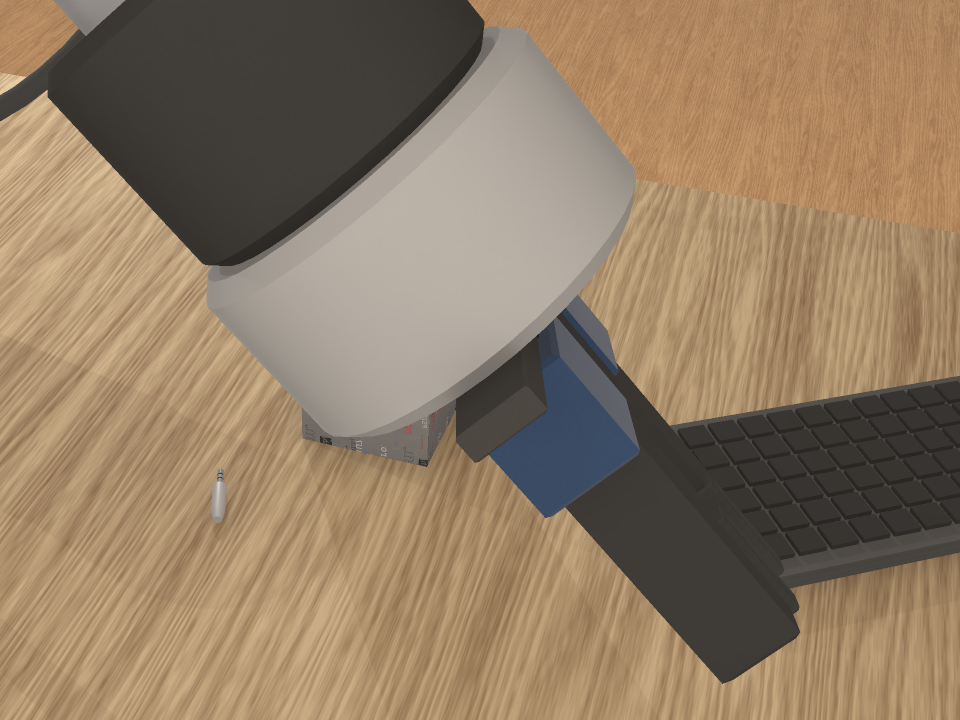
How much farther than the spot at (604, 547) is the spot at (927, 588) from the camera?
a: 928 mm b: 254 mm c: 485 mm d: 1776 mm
c
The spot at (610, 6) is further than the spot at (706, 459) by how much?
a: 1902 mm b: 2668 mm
b
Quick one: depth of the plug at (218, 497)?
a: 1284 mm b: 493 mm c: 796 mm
c
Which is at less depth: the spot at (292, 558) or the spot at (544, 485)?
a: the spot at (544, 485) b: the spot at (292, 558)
a
